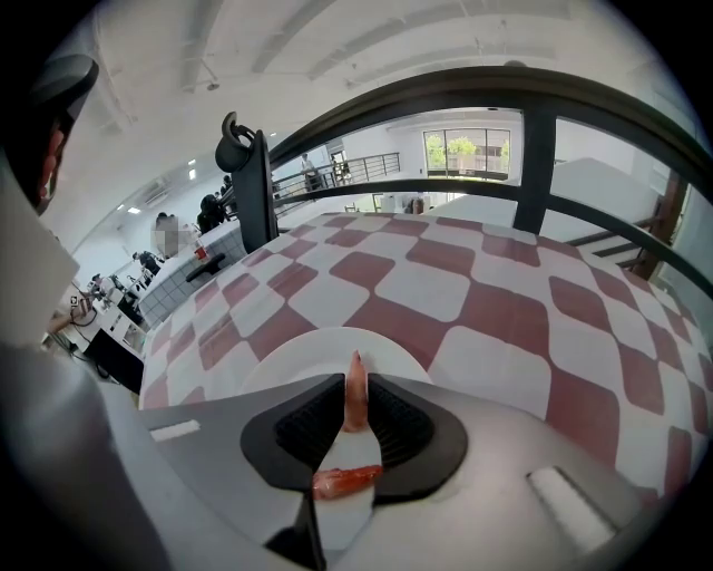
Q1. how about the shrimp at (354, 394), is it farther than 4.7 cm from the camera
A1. yep

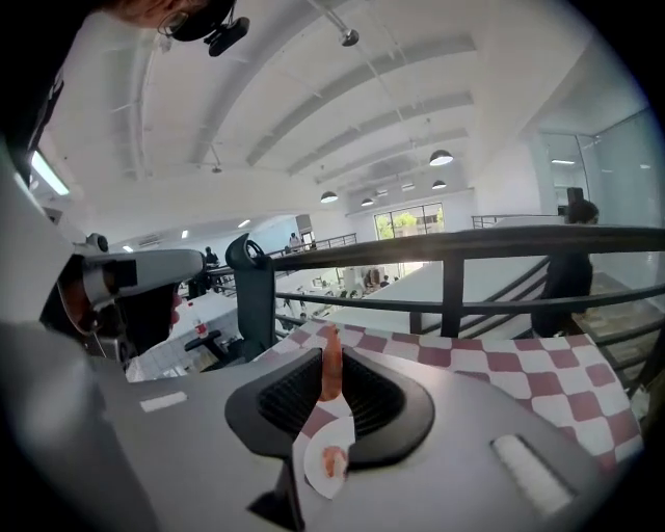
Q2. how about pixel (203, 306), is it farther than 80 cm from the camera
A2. yep

